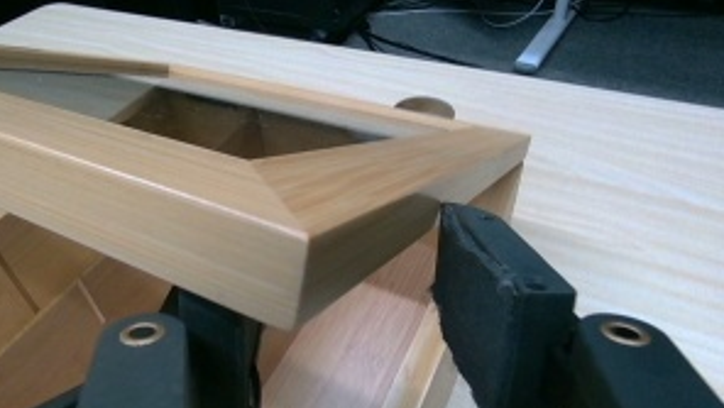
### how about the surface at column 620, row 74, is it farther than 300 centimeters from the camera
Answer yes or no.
No

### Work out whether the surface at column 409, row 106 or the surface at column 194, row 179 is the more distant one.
The surface at column 409, row 106

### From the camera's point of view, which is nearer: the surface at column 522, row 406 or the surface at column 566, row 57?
The surface at column 522, row 406

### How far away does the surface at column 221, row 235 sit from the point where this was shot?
7.3 centimeters

